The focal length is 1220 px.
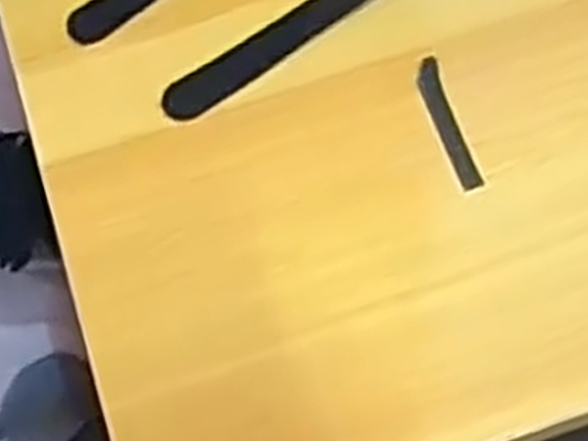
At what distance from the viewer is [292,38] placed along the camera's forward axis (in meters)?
0.514

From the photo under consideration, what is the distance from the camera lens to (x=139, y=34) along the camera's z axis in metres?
0.515

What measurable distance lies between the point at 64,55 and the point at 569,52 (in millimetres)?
209

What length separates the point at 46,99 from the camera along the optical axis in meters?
0.496

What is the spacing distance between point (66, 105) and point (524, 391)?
213 millimetres

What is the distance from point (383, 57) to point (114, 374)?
0.558 feet

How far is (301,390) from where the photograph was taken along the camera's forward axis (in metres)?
0.436

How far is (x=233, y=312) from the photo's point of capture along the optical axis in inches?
17.54

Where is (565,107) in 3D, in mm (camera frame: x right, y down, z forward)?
(109, -45, 489)

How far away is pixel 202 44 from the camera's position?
0.510m

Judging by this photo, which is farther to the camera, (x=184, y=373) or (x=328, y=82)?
(x=328, y=82)

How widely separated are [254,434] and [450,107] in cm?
15.4

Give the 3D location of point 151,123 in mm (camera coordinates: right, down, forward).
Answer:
(-57, -39, 487)

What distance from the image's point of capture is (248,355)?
0.440m

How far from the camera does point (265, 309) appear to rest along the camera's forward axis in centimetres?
44.6

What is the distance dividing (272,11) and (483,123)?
0.105 meters

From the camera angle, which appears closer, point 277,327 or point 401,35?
point 277,327

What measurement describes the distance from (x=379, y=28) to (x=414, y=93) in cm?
3.8

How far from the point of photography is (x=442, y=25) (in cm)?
50.7

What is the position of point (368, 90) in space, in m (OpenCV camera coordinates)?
(0.030, -0.052, 0.489)

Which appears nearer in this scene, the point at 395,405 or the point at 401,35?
the point at 395,405
